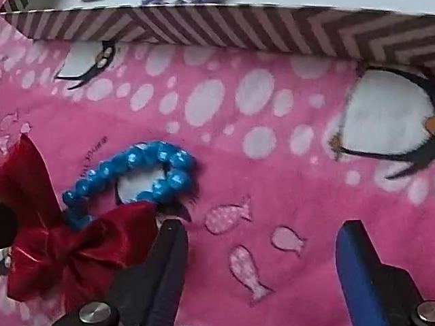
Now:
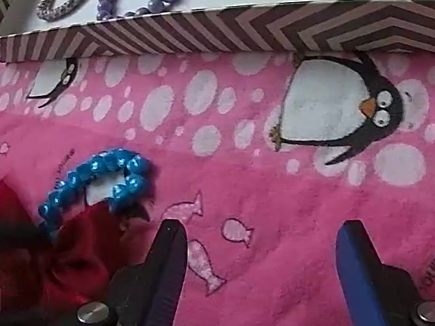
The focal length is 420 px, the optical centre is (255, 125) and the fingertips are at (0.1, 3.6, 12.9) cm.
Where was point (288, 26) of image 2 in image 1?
[361, 34]
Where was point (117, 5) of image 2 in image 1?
out of view
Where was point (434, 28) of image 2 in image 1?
out of view
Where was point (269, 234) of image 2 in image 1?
[323, 245]
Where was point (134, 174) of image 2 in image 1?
[177, 170]
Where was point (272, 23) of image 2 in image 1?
[346, 28]
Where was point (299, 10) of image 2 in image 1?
[379, 19]
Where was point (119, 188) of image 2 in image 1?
[159, 183]
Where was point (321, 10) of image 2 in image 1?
[401, 21]
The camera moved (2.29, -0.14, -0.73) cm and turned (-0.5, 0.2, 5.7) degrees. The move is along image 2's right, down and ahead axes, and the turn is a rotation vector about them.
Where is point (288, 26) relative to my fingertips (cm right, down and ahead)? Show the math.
Match in image 1: (361, 34)
Lens distortion: small
Without the rotation = (361, 34) rotated by (0.5, -0.2, -5.7) degrees = (350, 20)
Shift in x = 350 − 288 = 62 px
Pixels from centre = 350 − 255 = 95 px
Depth = (focal length × move right − pixels from centre × move ahead) / shift = (420 × 2.29 − 95 × (-0.73)) / 62 = (961.8 − (-69.35)) / 62 = 1031.15 / 62 = 16.6 cm
Right of the camera = (x − centre x) × depth / focal length = (288 − 255) × 16.6 / 420 = 1.3 cm
Down from the camera = (y − centre y) × depth / focal length = (26 − 125) × 16.6 / 420 = -3.9 cm
From the fingertips = (right, down, depth) − fingertips = (1.3, -3.9, 16.6) − (0.1, 3.6, 12.9) = (1.2, -7.5, 3.7) cm
Between the fingers? no
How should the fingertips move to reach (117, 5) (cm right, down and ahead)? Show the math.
Match in image 1: out of view, so can't triangulate
Estimated depth ≈ 24.9 cm
Right of the camera ≈ -8.7 cm
Down from the camera ≈ -7.6 cm
From the fingertips = (right, down, depth) − fingertips = (-8.7, -7.6, 24.9) − (0.1, 3.6, 12.9) = (-8.8, -11.2, 12.0) cm
Between the fingers? no
